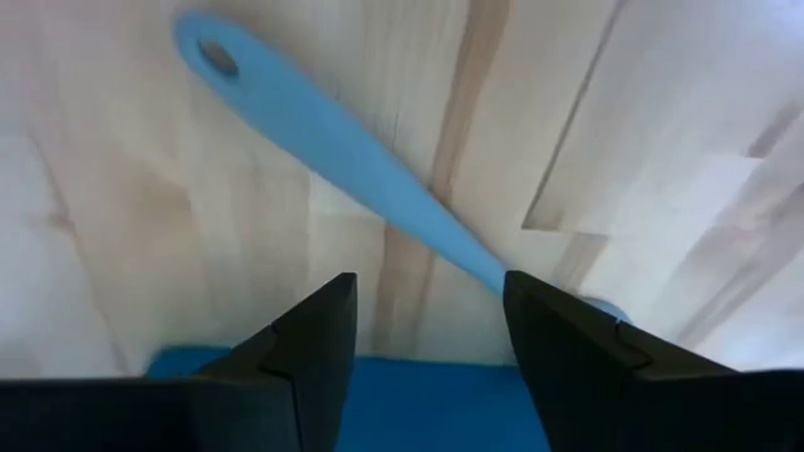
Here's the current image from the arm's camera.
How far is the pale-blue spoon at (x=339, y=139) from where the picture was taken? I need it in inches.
about 5.5 in

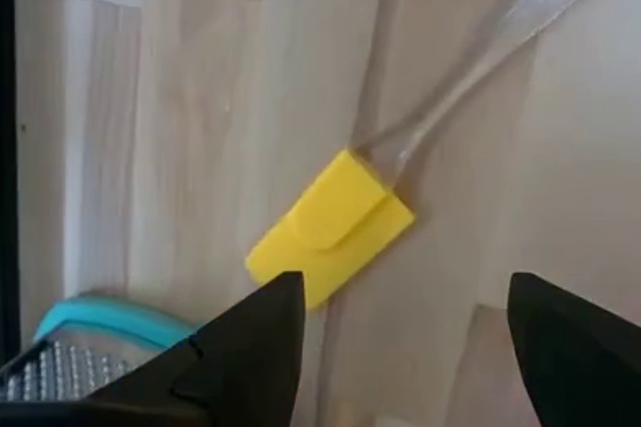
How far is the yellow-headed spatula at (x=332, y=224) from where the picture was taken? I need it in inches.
about 6.9 in

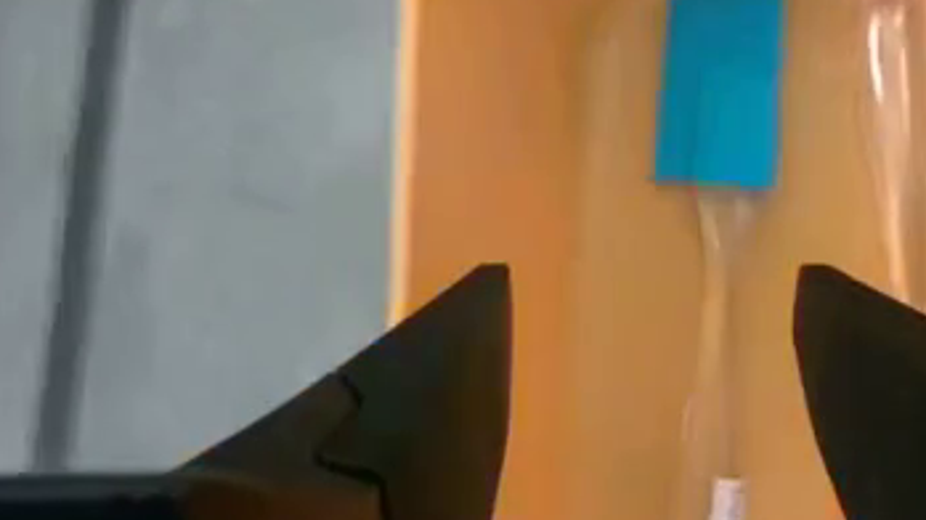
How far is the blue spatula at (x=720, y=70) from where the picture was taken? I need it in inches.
about 8.7 in

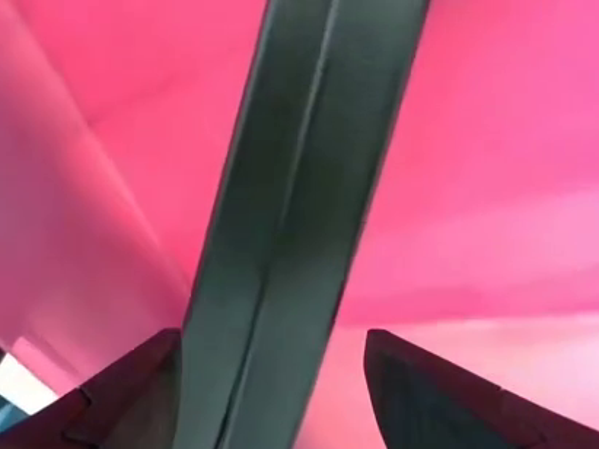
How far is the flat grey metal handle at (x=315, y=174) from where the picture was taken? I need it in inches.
about 3.8 in

